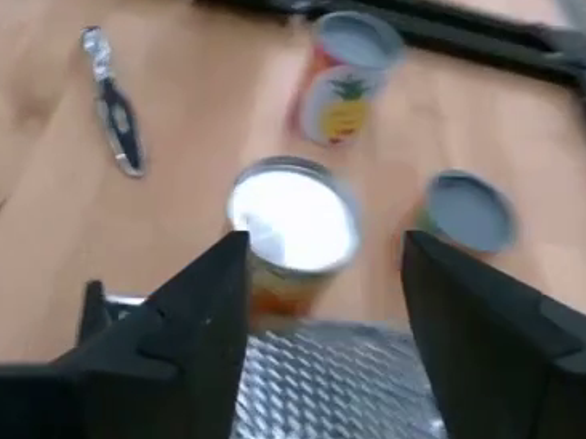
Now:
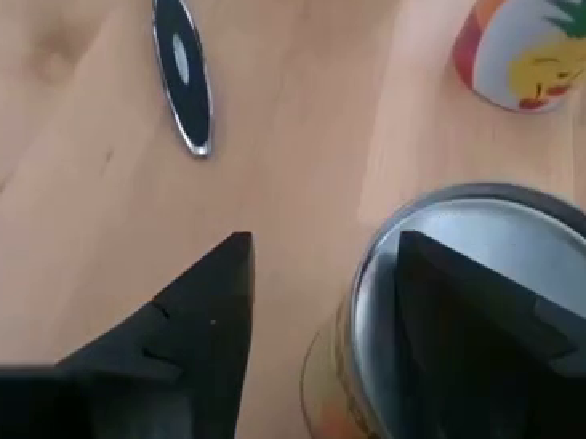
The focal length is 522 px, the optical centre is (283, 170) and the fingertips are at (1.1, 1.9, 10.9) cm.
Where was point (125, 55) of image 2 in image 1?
[78, 115]
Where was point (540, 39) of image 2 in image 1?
[331, 102]
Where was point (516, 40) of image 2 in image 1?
[320, 104]
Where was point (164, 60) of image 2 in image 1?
[109, 119]
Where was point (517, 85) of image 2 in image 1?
[325, 130]
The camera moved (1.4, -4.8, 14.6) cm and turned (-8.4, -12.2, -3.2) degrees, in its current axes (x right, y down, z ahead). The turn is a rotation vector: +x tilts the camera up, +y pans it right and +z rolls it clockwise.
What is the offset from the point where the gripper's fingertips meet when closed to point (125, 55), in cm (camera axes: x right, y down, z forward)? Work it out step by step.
Same point in image 1: (78, 115)
Lens distortion: small
Without the rotation = (78, 115) rotated by (8.4, 12.2, 3.2) degrees = (200, 33)
Disparity in x = 200 − 125 = 75 px
Pixels from centre = 200 − 283 = -83 px
Depth = (focal length × move right − pixels from centre × move ahead) / disparity = (522 × 1.4 − (-83) × 14.6) / 75 = (730.8 − (-1211.8)) / 75 = 1942.6 / 75 = 25.9 cm
Right of the camera = (x − centre x) × depth / focal length = (125 − 283) × 25.9 / 522 = -7.8 cm
Down from the camera = (y − centre y) × depth / focal length = (55 − 170) × 25.9 / 522 = -5.7 cm
From the fingertips = (right, down, depth) − fingertips = (-7.8, -5.7, 25.9) − (1.1, 1.9, 10.9) = (-8.9, -7.6, 15.0) cm
Would closing now pinch that exact spot? no
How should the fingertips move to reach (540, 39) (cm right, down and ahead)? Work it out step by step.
Same point in image 1: (331, 102)
Lens distortion: small
Without the rotation = (331, 102) rotated by (8.4, 12.2, 3.2) degrees = (457, 23)
Disparity in x = 457 − 540 = -83 px
Pixels from centre = 457 − 283 = 174 px
Depth = (focal length × move right − pixels from centre × move ahead) / disparity = (522 × 1.4 − 174 × 14.6) / (-83) = (730.8 − 2540.4) / (-83) = -1809.6 / (-83) = 21.8 cm
Right of the camera = (x − centre x) × depth / focal length = (540 − 283) × 21.8 / 522 = 10.7 cm
Down from the camera = (y − centre y) × depth / focal length = (39 − 170) × 21.8 / 522 = -5.5 cm
From the fingertips = (right, down, depth) − fingertips = (10.7, -5.5, 21.8) − (1.1, 1.9, 10.9) = (9.6, -7.4, 10.9) cm
Would closing now pinch that exact spot? no
